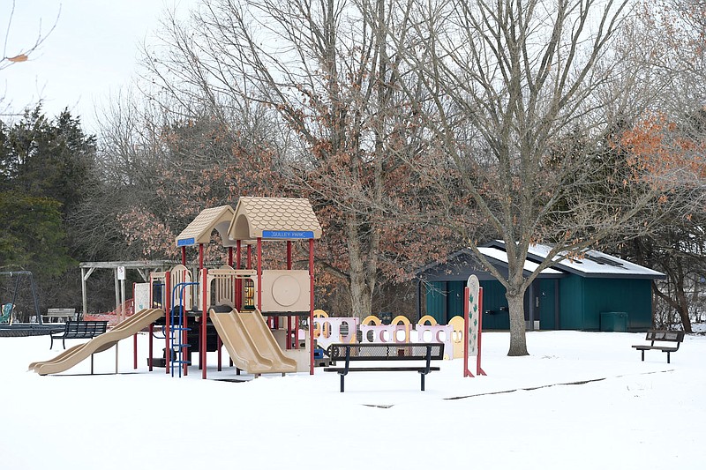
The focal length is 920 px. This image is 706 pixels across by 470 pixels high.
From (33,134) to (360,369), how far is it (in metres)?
32.7

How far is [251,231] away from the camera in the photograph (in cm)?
1808

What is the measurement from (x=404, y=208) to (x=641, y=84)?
741cm

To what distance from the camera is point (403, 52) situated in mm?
22453

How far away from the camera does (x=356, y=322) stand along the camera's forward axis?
22562 mm

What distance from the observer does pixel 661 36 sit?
79.0ft

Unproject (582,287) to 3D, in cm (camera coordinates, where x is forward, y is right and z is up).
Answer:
(3459, 862, -199)

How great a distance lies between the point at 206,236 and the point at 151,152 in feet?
85.5

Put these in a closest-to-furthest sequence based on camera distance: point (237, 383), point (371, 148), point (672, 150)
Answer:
point (237, 383) < point (672, 150) < point (371, 148)

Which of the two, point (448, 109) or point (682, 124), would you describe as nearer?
point (682, 124)

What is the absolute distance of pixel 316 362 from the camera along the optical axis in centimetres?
1977

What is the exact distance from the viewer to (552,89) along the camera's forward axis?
2506 cm

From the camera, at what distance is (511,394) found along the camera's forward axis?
13930 mm

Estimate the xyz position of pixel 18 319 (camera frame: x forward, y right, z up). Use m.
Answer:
(49.97, -18.16, -4.61)

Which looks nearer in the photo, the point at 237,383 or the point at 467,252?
the point at 237,383

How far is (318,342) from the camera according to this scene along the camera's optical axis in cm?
2227

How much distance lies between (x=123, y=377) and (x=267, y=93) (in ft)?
43.8

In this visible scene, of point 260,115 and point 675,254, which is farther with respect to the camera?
point 675,254

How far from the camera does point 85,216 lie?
48.7 metres

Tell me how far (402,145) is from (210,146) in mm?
9046

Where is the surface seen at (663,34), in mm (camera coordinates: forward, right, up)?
(24609, 8306, 5364)

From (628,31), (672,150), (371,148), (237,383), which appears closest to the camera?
(237,383)

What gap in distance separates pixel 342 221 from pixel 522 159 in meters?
7.75
